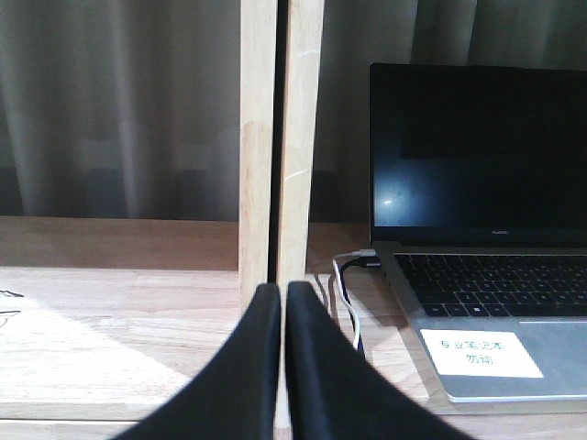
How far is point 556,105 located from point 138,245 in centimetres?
52.4

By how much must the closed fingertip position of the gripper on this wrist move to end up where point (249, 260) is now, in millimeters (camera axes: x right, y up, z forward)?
(-20, -7, 162)

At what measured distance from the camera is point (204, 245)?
52.3 centimetres

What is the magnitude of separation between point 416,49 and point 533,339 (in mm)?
398

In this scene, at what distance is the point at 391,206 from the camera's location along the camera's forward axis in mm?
532

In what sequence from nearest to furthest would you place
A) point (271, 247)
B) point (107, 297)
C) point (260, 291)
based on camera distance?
point (260, 291), point (271, 247), point (107, 297)

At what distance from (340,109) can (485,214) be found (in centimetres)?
23.8

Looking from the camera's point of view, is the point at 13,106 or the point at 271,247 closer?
the point at 271,247

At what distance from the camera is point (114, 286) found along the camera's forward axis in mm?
437

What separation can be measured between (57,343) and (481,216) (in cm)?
45.9

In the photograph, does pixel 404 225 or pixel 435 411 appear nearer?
pixel 435 411

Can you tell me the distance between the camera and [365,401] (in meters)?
0.069

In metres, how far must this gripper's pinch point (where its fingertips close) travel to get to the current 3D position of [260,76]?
0.155

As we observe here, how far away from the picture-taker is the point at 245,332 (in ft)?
0.304

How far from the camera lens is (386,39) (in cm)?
60.2

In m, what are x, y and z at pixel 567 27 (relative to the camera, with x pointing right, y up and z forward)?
(0.383, 0.234, 0.598)

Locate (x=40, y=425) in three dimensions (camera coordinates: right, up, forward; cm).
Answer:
(-16.0, -15.0, 30.5)

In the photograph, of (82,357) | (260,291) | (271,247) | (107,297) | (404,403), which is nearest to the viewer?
(404,403)

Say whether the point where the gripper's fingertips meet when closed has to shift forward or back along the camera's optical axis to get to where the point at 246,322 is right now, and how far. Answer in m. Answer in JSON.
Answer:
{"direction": "back", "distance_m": 0.023}

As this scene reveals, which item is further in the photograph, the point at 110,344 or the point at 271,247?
the point at 110,344

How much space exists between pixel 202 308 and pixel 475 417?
0.774 ft

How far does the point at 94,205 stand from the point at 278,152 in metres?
0.477

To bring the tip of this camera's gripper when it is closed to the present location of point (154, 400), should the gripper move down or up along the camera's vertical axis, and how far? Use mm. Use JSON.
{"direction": "down", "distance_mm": 109}

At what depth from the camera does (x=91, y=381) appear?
0.329m

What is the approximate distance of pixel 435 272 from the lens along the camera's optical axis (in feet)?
1.547

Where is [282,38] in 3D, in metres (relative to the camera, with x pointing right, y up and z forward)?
(0.002, 0.089, 0.243)

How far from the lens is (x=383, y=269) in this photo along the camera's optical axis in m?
0.475
